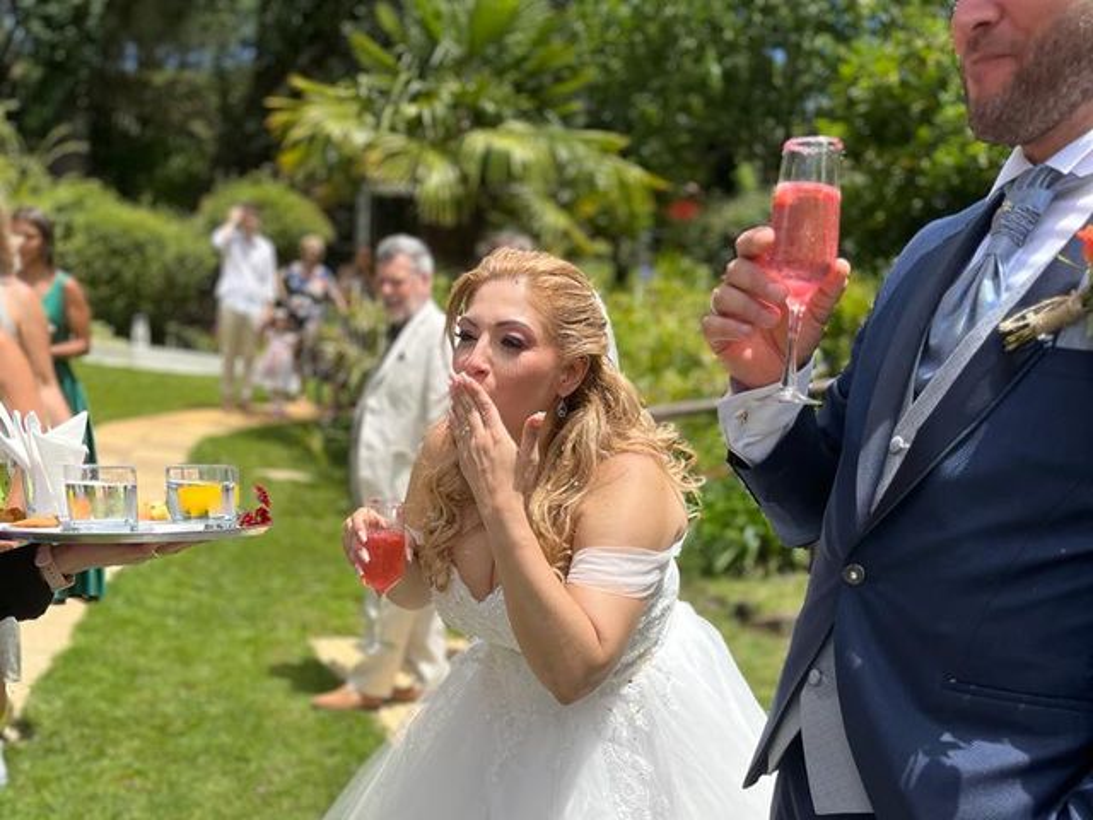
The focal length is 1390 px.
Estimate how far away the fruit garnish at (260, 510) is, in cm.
275.0
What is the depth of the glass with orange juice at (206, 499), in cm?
272.3
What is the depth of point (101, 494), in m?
2.619
